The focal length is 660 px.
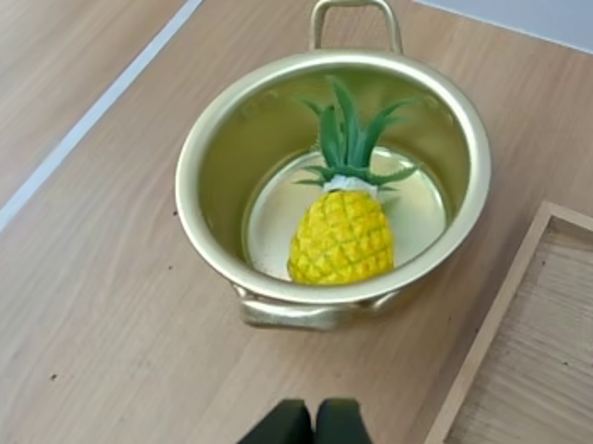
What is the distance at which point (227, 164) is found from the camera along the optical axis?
390mm

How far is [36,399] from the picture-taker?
1.256 feet

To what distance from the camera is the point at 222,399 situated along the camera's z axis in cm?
36.2

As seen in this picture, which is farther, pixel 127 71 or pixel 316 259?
pixel 127 71

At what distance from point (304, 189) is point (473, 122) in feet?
0.41

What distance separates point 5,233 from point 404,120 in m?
0.27

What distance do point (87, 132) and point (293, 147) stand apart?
0.16 metres

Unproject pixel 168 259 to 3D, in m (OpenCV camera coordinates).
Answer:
(-0.078, 0.023, 0.418)

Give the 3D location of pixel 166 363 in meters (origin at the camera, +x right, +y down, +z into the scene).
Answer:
(-0.072, 0.081, 0.380)

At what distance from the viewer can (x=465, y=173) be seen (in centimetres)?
34.4

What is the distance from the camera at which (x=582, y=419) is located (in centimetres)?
31.0

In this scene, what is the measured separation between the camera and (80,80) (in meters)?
0.52

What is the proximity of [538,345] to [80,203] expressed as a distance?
304 mm

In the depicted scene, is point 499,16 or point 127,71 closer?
point 499,16

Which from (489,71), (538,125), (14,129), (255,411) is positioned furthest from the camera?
(14,129)

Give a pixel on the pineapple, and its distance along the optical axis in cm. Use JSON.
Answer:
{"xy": [343, 232], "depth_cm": 33.1}

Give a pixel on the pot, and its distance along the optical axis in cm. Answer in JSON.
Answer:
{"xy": [208, 161], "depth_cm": 37.1}

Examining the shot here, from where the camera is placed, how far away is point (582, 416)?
12.24 inches

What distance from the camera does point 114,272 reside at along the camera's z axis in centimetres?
41.9
